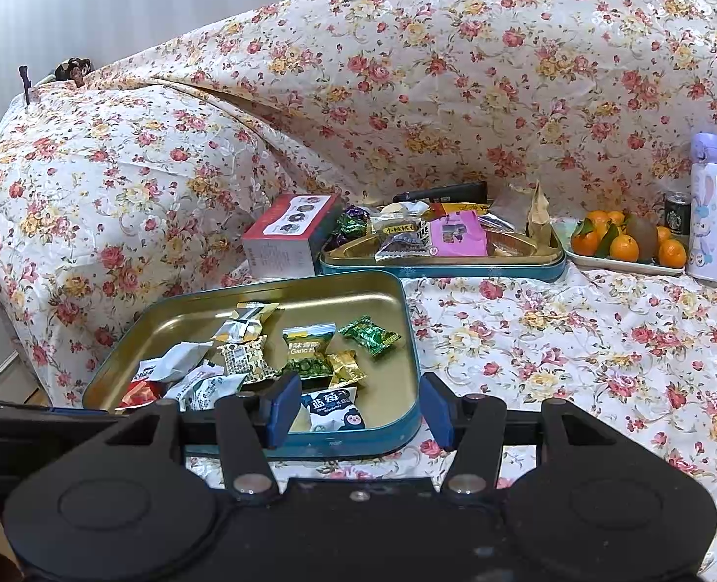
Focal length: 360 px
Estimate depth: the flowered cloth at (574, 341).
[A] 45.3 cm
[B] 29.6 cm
B

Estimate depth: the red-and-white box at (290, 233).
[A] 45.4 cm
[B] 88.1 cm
A

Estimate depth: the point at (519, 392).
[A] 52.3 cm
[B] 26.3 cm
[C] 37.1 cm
B

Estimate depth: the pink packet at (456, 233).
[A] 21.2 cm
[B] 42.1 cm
B

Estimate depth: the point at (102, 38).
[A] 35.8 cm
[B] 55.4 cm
B

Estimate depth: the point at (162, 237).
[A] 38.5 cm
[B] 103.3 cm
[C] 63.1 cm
A

